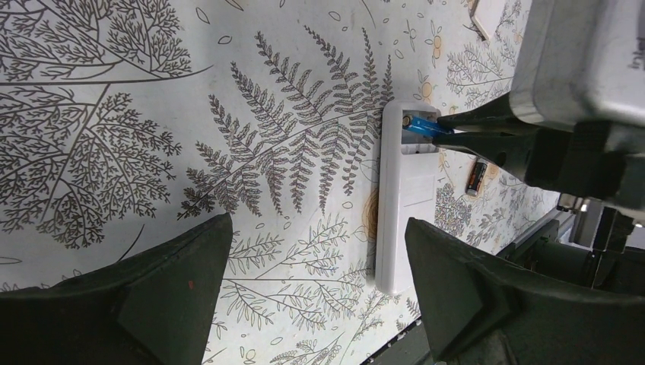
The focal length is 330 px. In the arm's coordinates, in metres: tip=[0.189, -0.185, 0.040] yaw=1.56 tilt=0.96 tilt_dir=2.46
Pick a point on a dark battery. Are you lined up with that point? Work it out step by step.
Dark battery: at (473, 182)
Going straight down, the gripper lands at: (279, 213)
Error right in the picture ≈ 0.217 m
Error up in the picture ≈ -0.007 m (measured parallel to the ground, though from here the point appears above the landing spot)
Picture right, in the arm's axes = (cos(yaw), sin(yaw)) = (cos(1.56), sin(1.56)) = (0.011, 1.000)
Picture up, in the arm's axes = (-sin(yaw), cos(yaw)) = (-1.000, 0.011)
Move = error right × picture right + error up × picture up = 0.217 × (0.011, 1.000) + (-0.007) × (-1.000, 0.011) = (0.009, 0.217) m
Goal = tip + move = (0.189, -0.185) + (0.009, 0.217) = (0.198, 0.032) m
Length of the move = √(0.009² + 0.217²) = 0.217 m
Lined up (within 0.02 m)? 0.217 ≥ 0.02, so no
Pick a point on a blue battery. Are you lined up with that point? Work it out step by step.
Blue battery: at (420, 125)
Going straight down, the gripper lands at: (279, 213)
Error right in the picture ≈ 0.096 m
Error up in the picture ≈ 0.046 m
Picture right, in the arm's axes = (cos(yaw), sin(yaw)) = (cos(1.56), sin(1.56)) = (0.011, 1.000)
Picture up, in the arm's axes = (-sin(yaw), cos(yaw)) = (-1.000, 0.011)
Move = error right × picture right + error up × picture up = 0.096 × (0.011, 1.000) + 0.046 × (-1.000, 0.011) = (-0.045, 0.097) m
Goal = tip + move = (0.189, -0.185) + (-0.045, 0.097) = (0.144, -0.088) m
Length of the move = √((-0.045)² + 0.097²) = 0.107 m
Lined up (within 0.02 m)? 0.107 ≥ 0.02, so no
